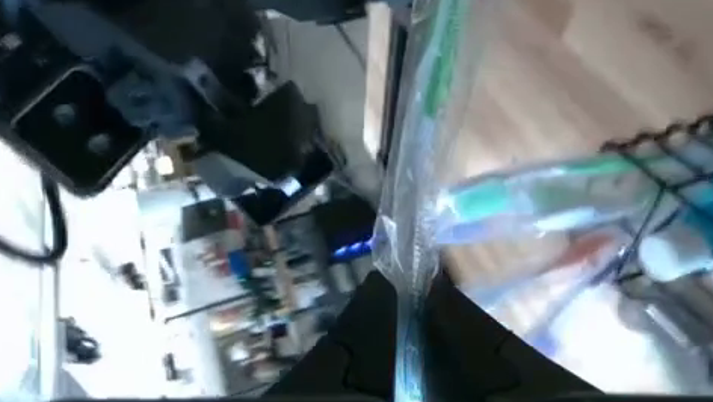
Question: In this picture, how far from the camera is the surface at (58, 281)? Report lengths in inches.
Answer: Roughly 130.8 in.

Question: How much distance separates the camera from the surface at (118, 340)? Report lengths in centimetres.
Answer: Roughly 339.4 cm.

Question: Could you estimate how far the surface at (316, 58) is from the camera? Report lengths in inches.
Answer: Roughly 174.4 in.

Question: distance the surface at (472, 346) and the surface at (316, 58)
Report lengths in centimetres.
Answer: Roughly 456.5 cm.

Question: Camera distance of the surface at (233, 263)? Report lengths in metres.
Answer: Roughly 3.622 m.

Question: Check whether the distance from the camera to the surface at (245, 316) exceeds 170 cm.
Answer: Yep.

